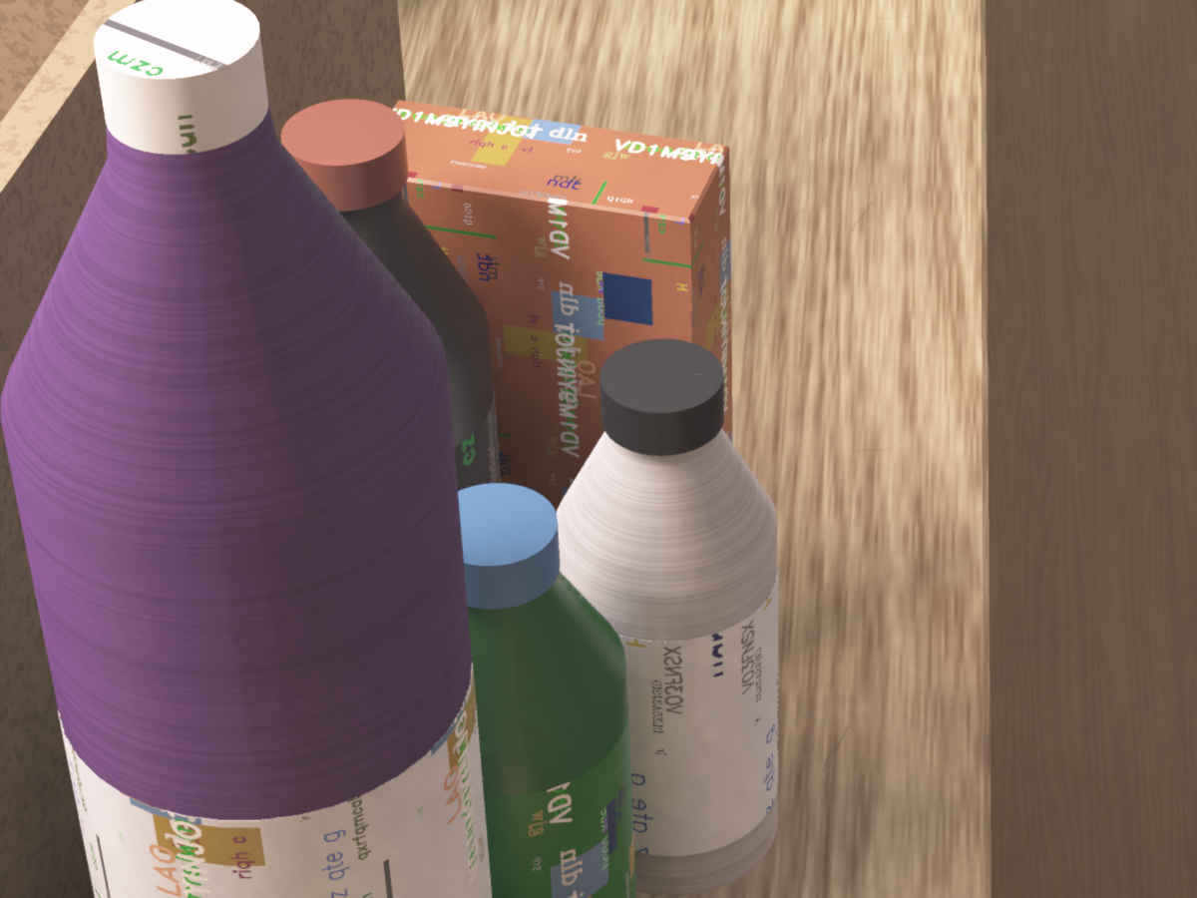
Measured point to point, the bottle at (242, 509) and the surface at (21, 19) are 46 centimetres apart.
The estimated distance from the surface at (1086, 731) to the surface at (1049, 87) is 77 centimetres.
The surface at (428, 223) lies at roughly 79 centimetres from the camera.
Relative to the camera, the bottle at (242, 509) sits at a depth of 57 centimetres.
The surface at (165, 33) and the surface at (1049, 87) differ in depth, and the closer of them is the surface at (165, 33).
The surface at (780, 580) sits 91 centimetres from the camera.
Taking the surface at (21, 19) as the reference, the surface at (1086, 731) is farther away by 92 centimetres.
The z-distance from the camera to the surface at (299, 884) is 63 centimetres.
